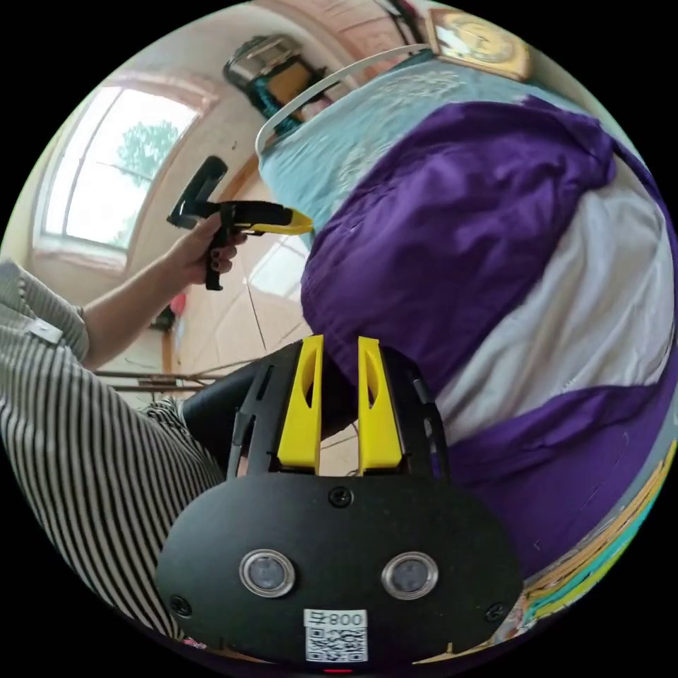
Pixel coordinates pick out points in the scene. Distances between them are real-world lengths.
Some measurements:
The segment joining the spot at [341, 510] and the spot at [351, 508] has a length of 0.3 cm.
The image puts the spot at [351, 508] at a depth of 4.2 cm.
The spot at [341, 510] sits 4.1 cm from the camera.
